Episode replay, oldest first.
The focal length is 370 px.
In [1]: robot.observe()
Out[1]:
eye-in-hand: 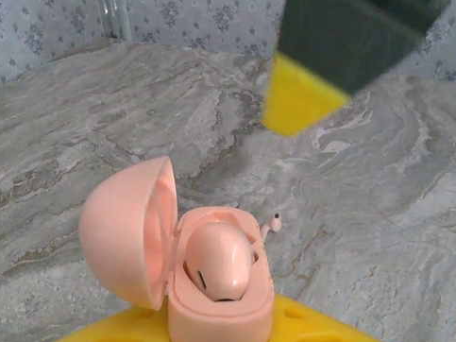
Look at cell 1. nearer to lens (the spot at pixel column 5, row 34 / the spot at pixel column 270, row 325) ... The spot at pixel column 270, row 325
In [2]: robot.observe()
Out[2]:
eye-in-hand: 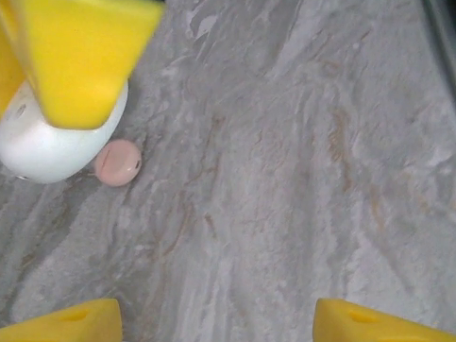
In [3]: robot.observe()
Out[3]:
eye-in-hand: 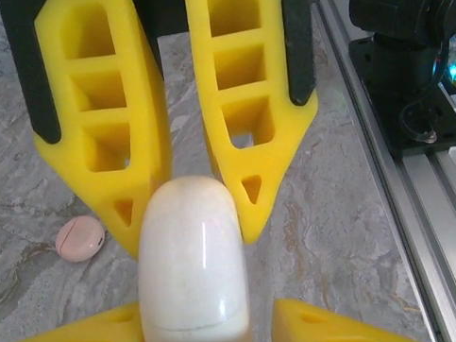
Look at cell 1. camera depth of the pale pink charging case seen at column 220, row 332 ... 2.4 inches
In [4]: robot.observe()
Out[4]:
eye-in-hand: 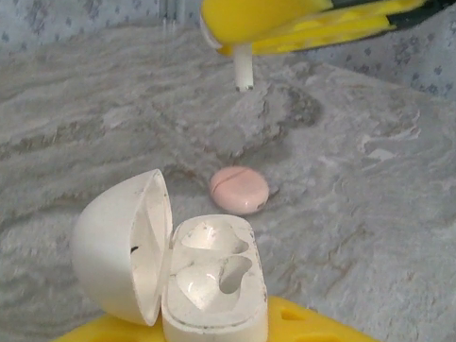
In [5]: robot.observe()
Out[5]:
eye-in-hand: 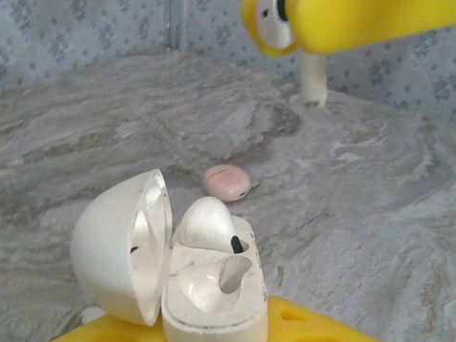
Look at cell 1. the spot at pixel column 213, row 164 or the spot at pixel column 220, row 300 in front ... The spot at pixel column 220, row 300
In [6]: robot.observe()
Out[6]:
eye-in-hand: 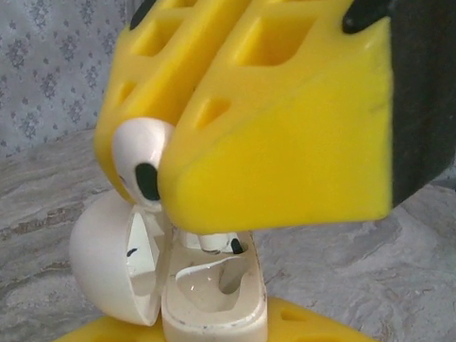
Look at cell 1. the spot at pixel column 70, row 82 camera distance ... 22.2 inches
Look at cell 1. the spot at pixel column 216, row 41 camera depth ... 29.1 inches
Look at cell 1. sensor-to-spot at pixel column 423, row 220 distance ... 12.9 inches
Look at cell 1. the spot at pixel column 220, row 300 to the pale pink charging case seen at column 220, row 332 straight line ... 0.2 inches
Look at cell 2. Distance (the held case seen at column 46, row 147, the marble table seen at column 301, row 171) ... 9.3 inches
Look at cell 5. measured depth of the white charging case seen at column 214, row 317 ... 2.5 inches
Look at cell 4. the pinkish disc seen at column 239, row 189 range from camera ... 11.9 inches
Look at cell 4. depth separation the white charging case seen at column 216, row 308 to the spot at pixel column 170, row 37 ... 22.8 inches
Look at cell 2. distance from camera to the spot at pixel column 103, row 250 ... 13.6 inches
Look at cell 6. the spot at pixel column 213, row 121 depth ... 2.1 inches
